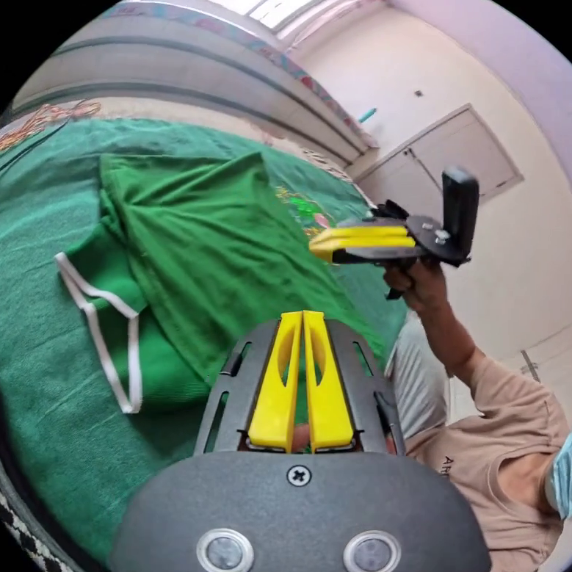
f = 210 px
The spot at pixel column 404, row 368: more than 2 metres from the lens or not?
no
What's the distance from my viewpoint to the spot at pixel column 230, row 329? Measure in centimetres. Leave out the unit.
33.4
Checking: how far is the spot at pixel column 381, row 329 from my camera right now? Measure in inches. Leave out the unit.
28.9
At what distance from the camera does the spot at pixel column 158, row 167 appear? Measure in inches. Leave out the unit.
16.6
